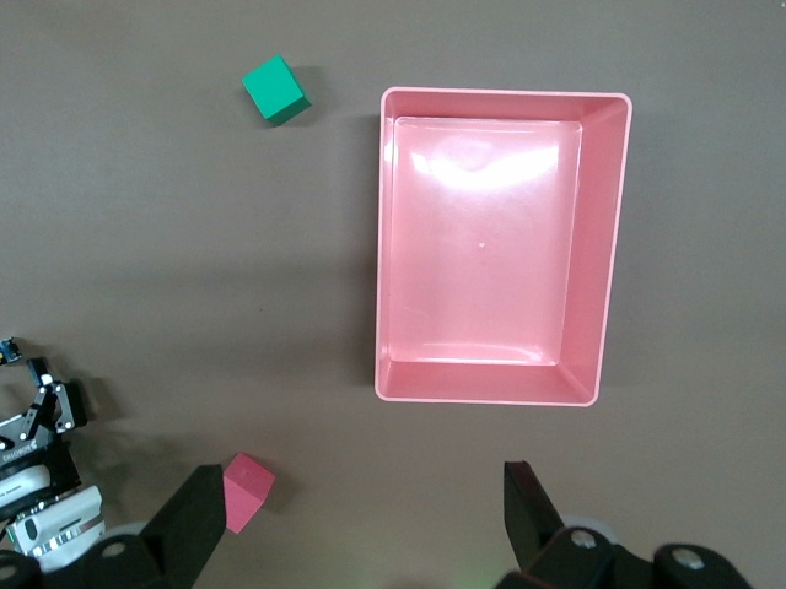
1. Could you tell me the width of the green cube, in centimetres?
5.0 cm
